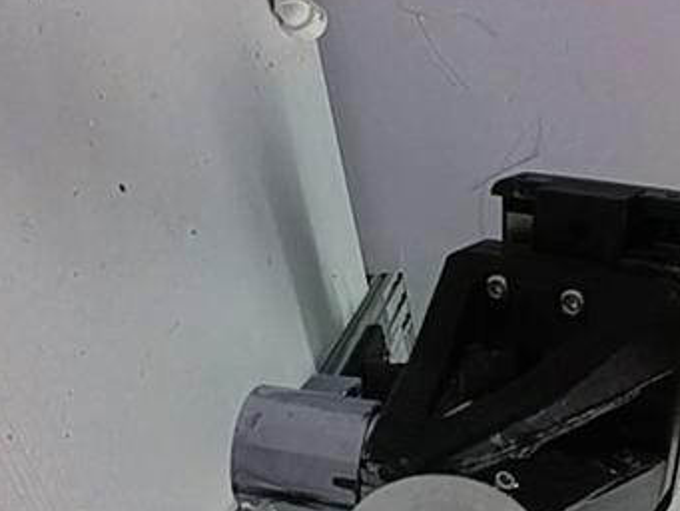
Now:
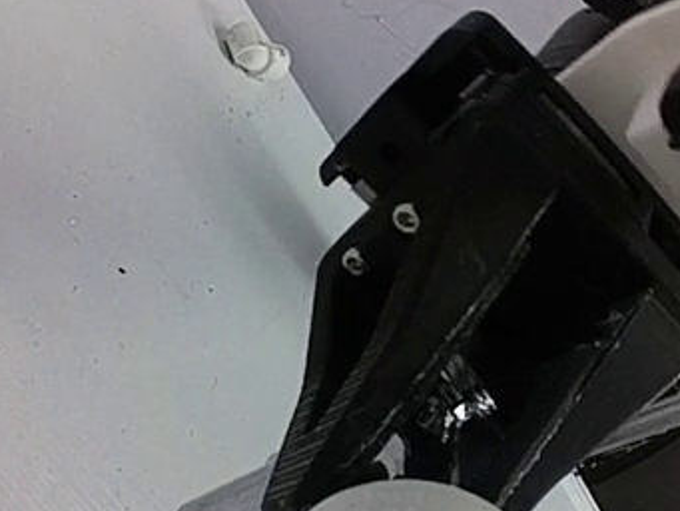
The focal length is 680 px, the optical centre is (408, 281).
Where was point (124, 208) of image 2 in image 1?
[141, 124]
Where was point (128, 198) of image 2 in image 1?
[147, 115]
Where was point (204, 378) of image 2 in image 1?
[166, 319]
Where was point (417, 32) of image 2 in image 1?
[450, 43]
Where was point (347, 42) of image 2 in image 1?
[380, 27]
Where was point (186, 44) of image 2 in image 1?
out of view
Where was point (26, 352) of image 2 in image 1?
[15, 247]
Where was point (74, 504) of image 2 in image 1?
[21, 419]
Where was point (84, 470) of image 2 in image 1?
[38, 385]
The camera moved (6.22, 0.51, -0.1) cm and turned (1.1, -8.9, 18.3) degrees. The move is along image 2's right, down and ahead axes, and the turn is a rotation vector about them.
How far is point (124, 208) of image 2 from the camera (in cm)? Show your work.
Match in image 1: (141, 124)
Lens distortion: too large to triangulate
Depth by eye: about 42.4 cm
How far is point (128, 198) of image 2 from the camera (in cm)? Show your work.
Match in image 1: (147, 115)
Lens distortion: too large to triangulate
Depth by eye: about 43.0 cm
